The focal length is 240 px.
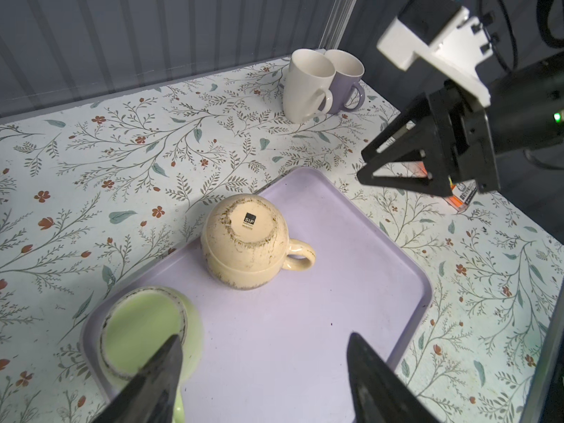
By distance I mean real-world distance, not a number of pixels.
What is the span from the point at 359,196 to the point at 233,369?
0.32m

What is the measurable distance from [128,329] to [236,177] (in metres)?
0.26

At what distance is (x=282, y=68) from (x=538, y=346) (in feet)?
2.18

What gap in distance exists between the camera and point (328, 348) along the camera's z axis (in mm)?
288

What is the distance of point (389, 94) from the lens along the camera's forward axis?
66.6cm

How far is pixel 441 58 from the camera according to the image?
0.18 m

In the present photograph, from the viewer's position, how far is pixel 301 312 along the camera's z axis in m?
0.30

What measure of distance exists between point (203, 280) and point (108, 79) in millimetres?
393

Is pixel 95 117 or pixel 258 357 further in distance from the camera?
pixel 95 117

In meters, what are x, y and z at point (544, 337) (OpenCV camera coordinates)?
(0.389, 0.175, 0.386)

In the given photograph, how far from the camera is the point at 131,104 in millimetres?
398

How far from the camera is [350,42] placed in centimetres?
68.8

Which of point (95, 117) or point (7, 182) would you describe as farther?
point (95, 117)

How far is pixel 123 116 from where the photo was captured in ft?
1.24

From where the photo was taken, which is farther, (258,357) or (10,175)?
(10,175)

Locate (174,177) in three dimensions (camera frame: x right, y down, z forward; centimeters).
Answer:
(-16.5, -4.8, 34.9)

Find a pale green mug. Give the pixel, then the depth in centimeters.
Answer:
[145, 330], 16.2 centimeters

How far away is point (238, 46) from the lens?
1.759 ft
